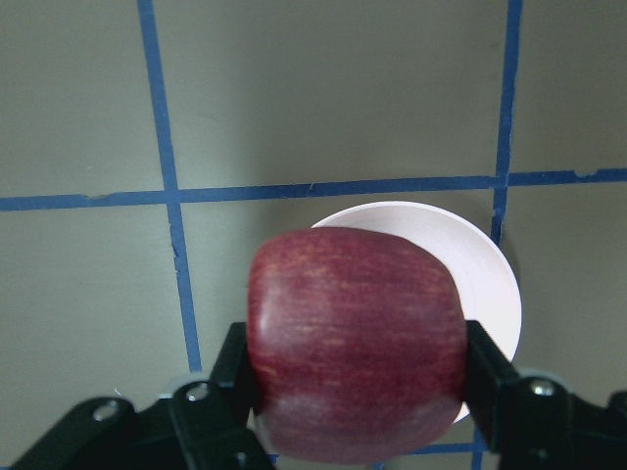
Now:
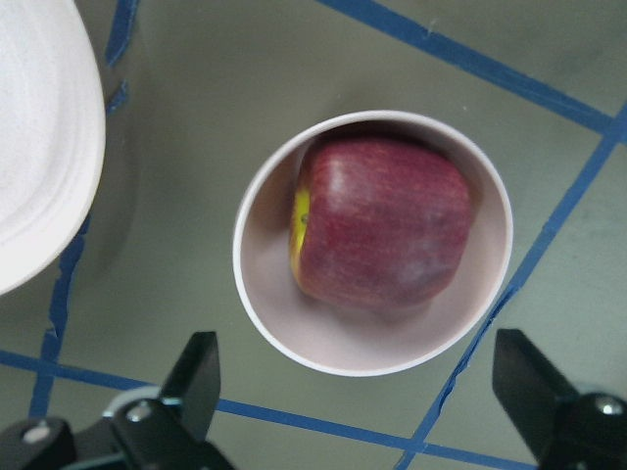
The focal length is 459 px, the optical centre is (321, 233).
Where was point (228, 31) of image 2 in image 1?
[554, 218]
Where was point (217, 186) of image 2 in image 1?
[564, 301]
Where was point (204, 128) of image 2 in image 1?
[550, 273]
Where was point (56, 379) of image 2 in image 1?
[485, 452]
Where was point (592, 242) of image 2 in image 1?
out of view
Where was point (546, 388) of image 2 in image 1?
on the gripper
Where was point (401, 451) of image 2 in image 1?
out of view
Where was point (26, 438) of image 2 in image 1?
on the gripper
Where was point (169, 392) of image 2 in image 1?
on the gripper
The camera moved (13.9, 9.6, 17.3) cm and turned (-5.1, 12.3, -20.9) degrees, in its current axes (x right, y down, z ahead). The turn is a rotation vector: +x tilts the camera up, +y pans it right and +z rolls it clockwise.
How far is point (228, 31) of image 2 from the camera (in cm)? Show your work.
Match in image 1: (554, 218)
Lens distortion: small
With the camera's turn undone = (554, 218) rotated by (5.1, -12.3, 20.9) degrees = (441, 241)
Parallax in x = 441 − 228 = 213 px
Pixels from centre = 441 − 321 = 120 px
Depth = (focal length × move right − pixels from centre × move ahead) / parallax = (459 × 13.9 − 120 × 17.3) / 213 = (6380.1 − 2076) / 213 = 4304.1 / 213 = 20.2 cm
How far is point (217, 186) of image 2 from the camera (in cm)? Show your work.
Match in image 1: (564, 301)
Lens distortion: small
With the camera's turn undone = (564, 301) rotated by (5.1, -12.3, 20.9) degrees = (420, 315)
Parallax in x = 420 − 217 = 203 px
Pixels from centre = 420 − 321 = 99 px
Depth = (focal length × move right − pixels from centre × move ahead) / parallax = (459 × 13.9 − 99 × 17.3) / 203 = (6380.1 − 1712.7) / 203 = 4667.4 / 203 = 23.0 cm
